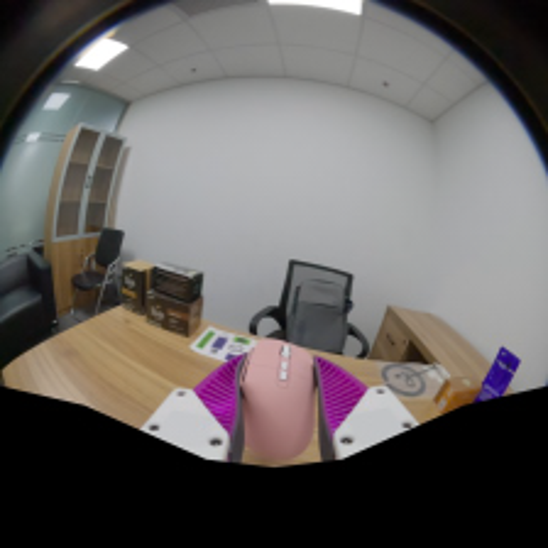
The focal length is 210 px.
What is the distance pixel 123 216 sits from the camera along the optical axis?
6.245ft

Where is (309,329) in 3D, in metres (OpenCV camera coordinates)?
(0.185, 0.293, 1.098)

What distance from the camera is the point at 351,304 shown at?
1163mm

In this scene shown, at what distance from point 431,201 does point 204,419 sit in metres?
2.096

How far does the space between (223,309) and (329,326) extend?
106.6 centimetres

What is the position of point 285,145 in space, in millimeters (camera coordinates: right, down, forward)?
(89, -1070, 1562)

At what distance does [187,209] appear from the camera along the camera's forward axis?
177.4cm

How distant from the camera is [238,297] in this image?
1823 mm

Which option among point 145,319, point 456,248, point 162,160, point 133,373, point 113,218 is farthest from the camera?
point 113,218

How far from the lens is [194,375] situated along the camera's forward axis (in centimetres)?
39.7

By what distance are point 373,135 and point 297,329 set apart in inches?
66.72

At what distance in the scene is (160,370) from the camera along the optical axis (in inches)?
14.77

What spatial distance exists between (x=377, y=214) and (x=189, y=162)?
5.686 feet

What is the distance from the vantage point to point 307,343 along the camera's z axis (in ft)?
3.507

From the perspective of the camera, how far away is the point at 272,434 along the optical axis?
0.105 meters

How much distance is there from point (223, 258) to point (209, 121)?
4.497 feet

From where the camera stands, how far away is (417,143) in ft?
4.423

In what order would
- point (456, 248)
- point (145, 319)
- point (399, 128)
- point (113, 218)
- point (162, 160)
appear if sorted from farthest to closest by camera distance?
point (113, 218)
point (162, 160)
point (399, 128)
point (456, 248)
point (145, 319)

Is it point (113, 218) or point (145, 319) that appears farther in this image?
point (113, 218)

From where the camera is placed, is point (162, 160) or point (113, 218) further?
point (113, 218)

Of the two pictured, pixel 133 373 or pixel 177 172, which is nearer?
pixel 133 373

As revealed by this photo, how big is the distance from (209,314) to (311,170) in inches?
60.88

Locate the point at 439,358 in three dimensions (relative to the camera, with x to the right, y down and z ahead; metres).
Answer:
(0.663, 0.342, 0.609)
